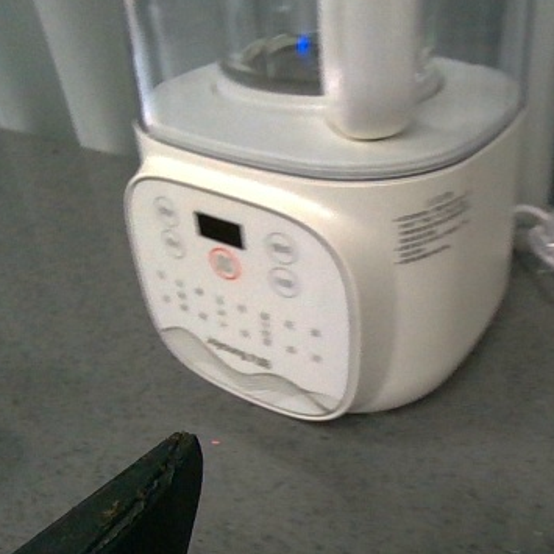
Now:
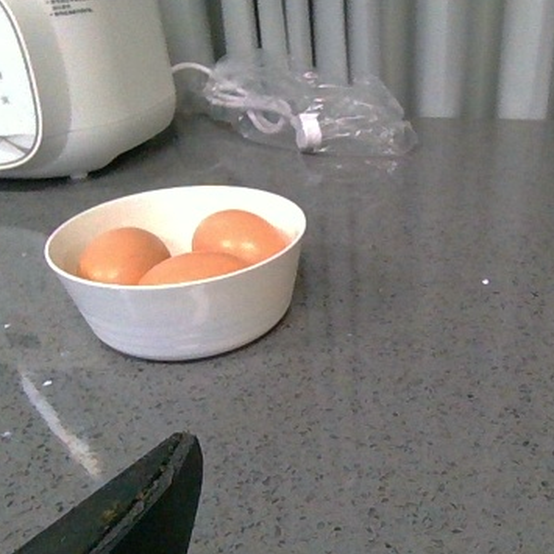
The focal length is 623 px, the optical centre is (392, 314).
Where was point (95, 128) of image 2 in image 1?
[413, 379]
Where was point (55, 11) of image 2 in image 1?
[403, 259]
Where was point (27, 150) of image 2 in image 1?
[328, 410]
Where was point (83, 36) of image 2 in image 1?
[431, 280]
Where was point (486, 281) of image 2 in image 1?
out of view
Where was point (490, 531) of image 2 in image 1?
out of view
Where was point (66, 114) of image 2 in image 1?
[384, 374]
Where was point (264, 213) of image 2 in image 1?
out of view
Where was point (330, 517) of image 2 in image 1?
out of view
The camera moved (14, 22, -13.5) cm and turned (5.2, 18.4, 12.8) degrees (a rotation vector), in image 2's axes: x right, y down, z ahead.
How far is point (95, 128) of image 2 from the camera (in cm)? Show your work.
Match in image 1: (413, 379)
Lens distortion: small
Corrected for the turn = (413, 379) rotated by (-5.2, -18.4, -12.8) degrees = (230, 457)
Disparity in y = 457 - 128 = 329 px
Pixels from centre = 457 - 314 = 143 px
Depth = (focal length · move down - pixels from centre · move ahead) / disparity = (623 · 22 - 143 · (-13.5)) / 329 = (13706 - (-1930.5)) / 329 = 15636.5 / 329 = 47.5 cm
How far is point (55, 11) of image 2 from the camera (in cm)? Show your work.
Match in image 1: (403, 259)
Lens distortion: small
Corrected for the turn = (403, 259) rotated by (-5.2, -18.4, -12.8) degrees = (192, 336)
Disparity in y = 336 - 11 = 325 px
Pixels from centre = 336 - 314 = 22 px
Depth = (focal length · move down - pixels from centre · move ahead) / disparity = (623 · 22 - 22 · (-13.5)) / 325 = (13706 - (-297)) / 325 = 14003 / 325 = 43.1 cm
